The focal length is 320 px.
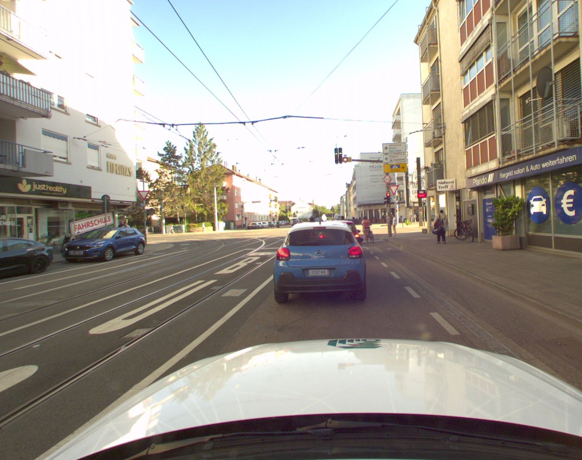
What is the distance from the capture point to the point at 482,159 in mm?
11655

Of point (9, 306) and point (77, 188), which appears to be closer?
point (9, 306)

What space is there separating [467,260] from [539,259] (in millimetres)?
1882

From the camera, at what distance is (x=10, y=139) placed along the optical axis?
58.4 feet

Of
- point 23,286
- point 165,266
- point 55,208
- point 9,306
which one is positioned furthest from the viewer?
point 55,208

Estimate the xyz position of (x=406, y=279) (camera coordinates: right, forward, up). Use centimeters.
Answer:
(289, 767, -122)

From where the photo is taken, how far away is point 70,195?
20.8 m

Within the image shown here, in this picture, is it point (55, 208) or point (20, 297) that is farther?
point (55, 208)

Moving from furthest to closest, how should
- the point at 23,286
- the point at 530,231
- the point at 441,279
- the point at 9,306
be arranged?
the point at 23,286 → the point at 530,231 → the point at 9,306 → the point at 441,279

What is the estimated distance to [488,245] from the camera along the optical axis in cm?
1194

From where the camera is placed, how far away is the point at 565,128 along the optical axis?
7276mm

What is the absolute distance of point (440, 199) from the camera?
768 inches

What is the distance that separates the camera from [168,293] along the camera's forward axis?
768 cm

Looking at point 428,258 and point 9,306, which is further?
point 428,258

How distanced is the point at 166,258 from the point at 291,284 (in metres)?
11.2

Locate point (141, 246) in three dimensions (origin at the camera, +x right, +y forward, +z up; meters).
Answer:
(-7.96, 19.94, -0.87)

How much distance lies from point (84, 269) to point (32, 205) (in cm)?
852

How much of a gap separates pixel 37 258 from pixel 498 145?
57.3 feet

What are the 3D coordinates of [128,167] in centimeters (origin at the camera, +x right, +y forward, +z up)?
(-1131, 2583, 449)

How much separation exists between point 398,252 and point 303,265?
856 centimetres

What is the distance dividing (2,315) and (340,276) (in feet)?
20.1

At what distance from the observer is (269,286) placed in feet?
25.3

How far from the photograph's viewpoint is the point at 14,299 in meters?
8.42
